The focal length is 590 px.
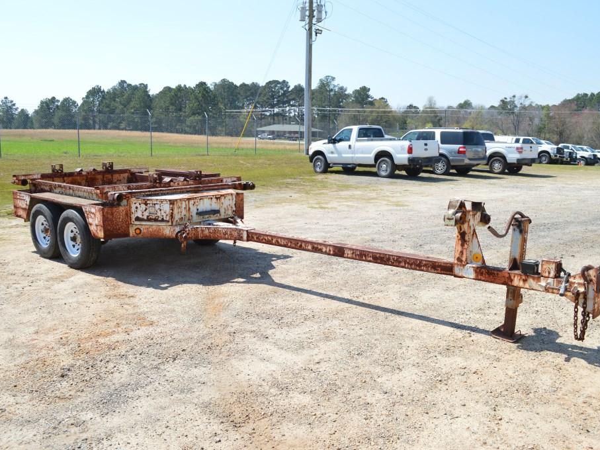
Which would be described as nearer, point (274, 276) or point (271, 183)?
point (274, 276)

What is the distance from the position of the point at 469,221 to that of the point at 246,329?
2165 mm

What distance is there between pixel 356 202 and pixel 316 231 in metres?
4.30

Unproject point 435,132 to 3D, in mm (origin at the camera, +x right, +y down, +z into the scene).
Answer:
(5200, -3538, 22518)

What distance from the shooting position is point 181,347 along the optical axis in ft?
16.1

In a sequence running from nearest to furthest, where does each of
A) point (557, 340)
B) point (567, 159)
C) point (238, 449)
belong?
point (238, 449)
point (557, 340)
point (567, 159)

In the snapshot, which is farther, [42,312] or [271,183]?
[271,183]

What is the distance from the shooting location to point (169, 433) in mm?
3590

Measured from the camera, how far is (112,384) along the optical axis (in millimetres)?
4243

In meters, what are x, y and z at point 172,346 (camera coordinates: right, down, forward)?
(-1.06, 1.01, 4.93)

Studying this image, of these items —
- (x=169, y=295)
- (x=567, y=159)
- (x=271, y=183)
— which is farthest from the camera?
(x=567, y=159)

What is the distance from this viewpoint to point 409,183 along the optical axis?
19.2 m

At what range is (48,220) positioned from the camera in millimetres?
7468

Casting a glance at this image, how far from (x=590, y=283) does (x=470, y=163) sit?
61.1ft

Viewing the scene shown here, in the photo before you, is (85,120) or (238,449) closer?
(238,449)

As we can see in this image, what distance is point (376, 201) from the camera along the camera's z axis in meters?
14.4

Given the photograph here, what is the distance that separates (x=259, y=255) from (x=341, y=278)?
157 centimetres

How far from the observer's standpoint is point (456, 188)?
719 inches

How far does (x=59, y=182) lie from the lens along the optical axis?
25.9 feet

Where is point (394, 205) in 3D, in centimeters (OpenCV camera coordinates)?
(220, -45, 1367)

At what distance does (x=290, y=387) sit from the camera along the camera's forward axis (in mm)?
4181

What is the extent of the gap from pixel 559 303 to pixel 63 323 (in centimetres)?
491

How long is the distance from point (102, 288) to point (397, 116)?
5572 centimetres
